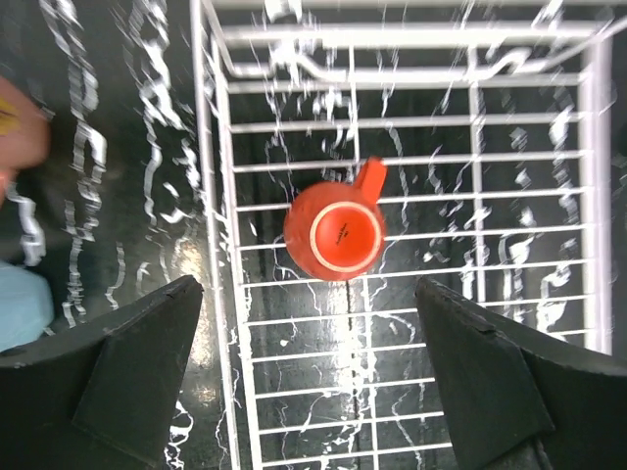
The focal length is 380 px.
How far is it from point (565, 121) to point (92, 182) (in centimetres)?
38.2

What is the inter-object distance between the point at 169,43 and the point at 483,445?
0.314 m

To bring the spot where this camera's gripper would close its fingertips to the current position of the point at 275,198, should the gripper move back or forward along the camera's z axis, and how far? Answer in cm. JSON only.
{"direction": "forward", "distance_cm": 15.0}

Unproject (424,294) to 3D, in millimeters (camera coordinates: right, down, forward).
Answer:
(41, 21, 143)

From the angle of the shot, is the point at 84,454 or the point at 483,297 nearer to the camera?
the point at 84,454

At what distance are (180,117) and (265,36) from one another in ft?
0.295

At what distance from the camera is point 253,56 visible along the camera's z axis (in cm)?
29.0

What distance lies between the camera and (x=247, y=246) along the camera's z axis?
0.300 meters

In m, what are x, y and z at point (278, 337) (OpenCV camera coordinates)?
(-0.029, 0.080, 0.309)

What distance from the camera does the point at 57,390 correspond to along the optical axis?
2.59 inches

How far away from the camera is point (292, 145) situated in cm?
29.8

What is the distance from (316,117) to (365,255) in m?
0.140

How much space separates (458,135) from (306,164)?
0.410ft

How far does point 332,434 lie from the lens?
31.9 cm

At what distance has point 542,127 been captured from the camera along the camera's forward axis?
31.2 centimetres

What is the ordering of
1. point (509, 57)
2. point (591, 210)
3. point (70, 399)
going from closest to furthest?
point (70, 399) < point (591, 210) < point (509, 57)

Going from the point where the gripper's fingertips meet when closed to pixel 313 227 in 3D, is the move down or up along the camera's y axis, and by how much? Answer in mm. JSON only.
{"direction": "up", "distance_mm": 25}

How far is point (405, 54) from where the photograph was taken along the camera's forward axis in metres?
0.298

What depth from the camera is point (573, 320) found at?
328 mm

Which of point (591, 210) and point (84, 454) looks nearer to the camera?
point (84, 454)

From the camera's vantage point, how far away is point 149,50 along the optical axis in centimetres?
28.4

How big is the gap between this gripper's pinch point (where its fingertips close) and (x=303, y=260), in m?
0.069

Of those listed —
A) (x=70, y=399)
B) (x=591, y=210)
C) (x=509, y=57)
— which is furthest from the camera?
(x=509, y=57)

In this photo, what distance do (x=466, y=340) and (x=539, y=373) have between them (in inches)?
1.28

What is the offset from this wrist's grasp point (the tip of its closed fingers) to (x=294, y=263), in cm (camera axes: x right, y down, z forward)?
(-1.4, 0.1, 15.6)

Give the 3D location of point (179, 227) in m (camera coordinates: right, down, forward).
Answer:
(-0.105, -0.009, 0.296)
